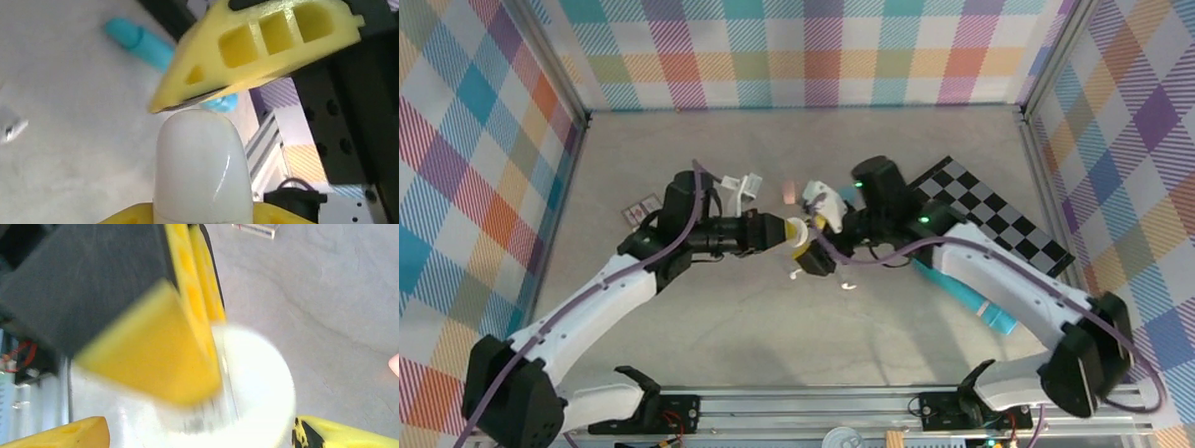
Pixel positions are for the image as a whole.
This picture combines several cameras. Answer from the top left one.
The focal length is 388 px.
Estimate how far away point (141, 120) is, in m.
0.436
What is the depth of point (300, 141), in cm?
78.9
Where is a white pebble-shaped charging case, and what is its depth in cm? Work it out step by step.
Location: (197, 190)
Edge pixels: (152, 212), (252, 212)
Span in the image = 252 − 152 = 100 px
Real span ≈ 1.9 cm
Depth = focal length × real span / span in the image = 388 × 1.9 / 100 = 7.4 cm
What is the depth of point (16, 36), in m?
0.320
